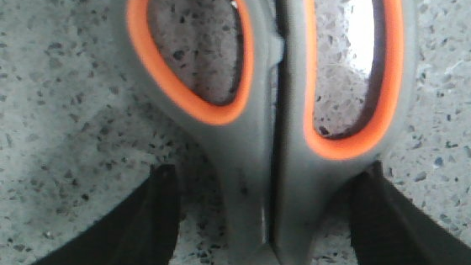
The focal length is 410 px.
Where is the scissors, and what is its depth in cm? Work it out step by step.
Location: (281, 171)
Endpoints: (191, 134), (414, 24)
Apparent size = sqrt((414 - 191)**2 + (134 - 24)**2) = 249 px
True size ~ 6.6 cm
Depth = focal length * true size / apparent size = 410 * 6.6 / 249 = 10.9 cm
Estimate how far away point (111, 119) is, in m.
0.120
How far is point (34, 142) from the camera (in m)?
0.121
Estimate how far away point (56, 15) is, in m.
0.114
